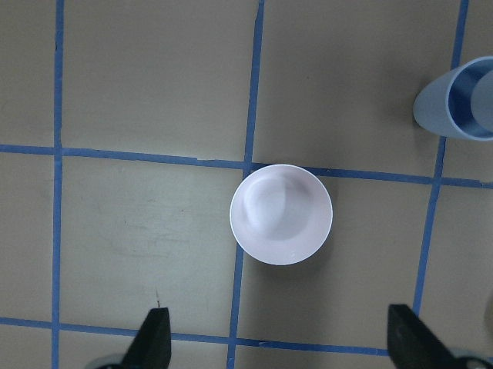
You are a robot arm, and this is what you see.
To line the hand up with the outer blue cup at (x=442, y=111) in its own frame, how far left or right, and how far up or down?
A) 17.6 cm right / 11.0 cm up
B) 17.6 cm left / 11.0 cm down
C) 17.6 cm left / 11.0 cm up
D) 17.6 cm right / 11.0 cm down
A)
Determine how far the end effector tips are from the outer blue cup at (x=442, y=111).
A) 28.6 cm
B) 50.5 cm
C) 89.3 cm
A)
